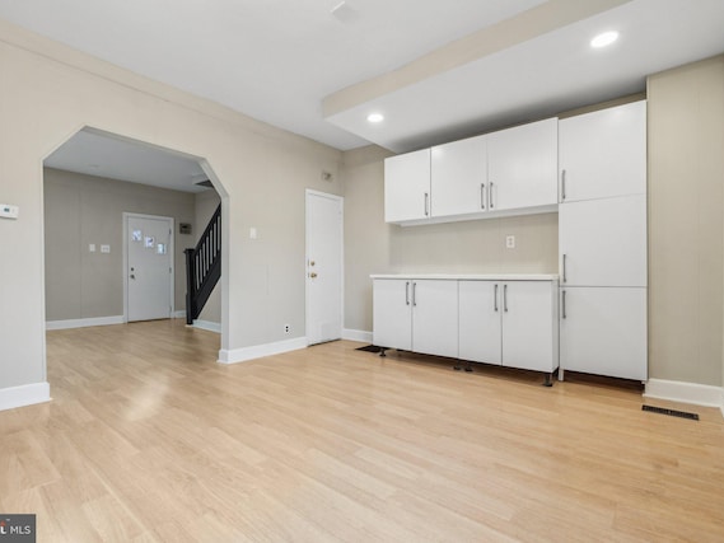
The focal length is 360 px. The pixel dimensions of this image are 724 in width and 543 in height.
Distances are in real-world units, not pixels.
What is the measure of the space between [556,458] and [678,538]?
59cm

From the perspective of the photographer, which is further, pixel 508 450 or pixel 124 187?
pixel 124 187

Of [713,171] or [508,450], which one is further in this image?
[713,171]

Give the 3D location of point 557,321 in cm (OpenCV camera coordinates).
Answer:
(176, 45, 330)

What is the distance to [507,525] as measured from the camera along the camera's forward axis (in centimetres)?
142

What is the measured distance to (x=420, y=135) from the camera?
4.20m

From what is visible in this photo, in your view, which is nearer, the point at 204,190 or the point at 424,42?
the point at 424,42

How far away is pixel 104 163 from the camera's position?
582 centimetres

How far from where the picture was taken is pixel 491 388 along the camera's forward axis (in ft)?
10.2

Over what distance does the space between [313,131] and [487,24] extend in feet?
8.22

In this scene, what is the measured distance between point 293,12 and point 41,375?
10.7 ft

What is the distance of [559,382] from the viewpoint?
10.8 ft

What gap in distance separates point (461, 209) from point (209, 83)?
279cm

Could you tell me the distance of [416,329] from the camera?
13.1 feet

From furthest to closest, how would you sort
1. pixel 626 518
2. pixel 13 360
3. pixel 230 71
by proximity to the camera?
pixel 230 71
pixel 13 360
pixel 626 518

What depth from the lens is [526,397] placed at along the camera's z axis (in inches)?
114

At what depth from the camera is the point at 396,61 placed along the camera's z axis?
305cm

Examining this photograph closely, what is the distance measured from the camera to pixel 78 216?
21.0 feet

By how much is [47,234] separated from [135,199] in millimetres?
1595

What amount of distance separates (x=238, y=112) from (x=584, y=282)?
3.89 meters

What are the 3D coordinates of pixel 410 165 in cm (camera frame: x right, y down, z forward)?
(56, -124, 427)

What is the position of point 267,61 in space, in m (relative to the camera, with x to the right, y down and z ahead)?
(-0.80, -1.77, 3.03)

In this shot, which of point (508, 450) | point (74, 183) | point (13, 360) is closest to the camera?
point (508, 450)
